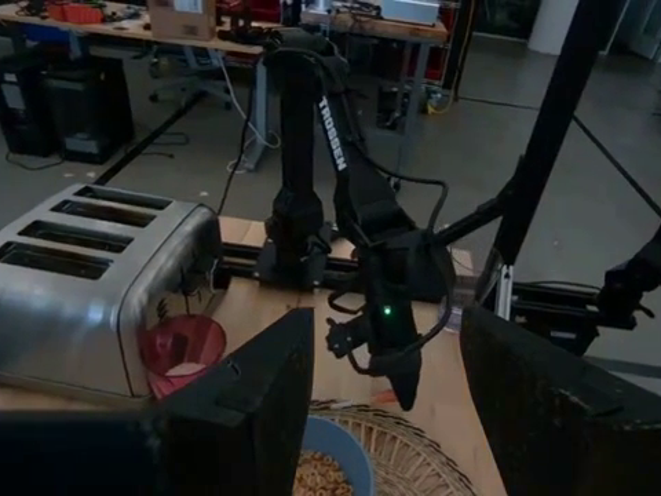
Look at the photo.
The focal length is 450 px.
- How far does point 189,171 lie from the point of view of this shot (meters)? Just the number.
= 2.93
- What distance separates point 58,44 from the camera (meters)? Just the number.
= 3.14
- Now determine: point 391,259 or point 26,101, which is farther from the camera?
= point 26,101
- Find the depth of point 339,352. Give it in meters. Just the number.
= 0.55
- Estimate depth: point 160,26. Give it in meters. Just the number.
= 2.53
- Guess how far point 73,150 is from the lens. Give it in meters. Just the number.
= 2.92
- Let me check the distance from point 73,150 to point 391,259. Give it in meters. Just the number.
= 3.02
